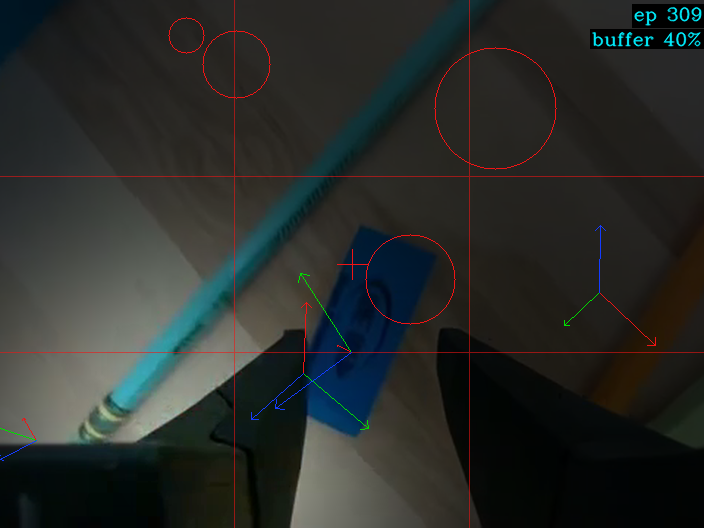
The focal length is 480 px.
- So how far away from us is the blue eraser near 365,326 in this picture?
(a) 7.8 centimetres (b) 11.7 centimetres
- (b)
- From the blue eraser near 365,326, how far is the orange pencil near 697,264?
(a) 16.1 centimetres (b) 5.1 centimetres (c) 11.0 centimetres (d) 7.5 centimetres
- (d)
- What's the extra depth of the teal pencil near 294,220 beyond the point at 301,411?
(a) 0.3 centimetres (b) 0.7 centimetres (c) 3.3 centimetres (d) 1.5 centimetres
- (c)
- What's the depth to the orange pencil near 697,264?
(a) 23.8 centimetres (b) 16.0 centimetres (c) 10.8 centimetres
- (c)
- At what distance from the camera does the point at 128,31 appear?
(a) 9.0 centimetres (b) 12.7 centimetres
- (b)
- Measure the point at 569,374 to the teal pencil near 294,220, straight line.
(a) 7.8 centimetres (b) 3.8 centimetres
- (a)
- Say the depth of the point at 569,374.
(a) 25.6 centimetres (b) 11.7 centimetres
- (b)
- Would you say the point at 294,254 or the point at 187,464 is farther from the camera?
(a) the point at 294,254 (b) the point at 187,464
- (a)
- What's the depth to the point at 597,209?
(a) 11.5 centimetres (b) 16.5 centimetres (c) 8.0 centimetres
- (a)
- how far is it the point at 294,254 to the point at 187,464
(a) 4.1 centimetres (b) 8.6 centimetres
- (b)
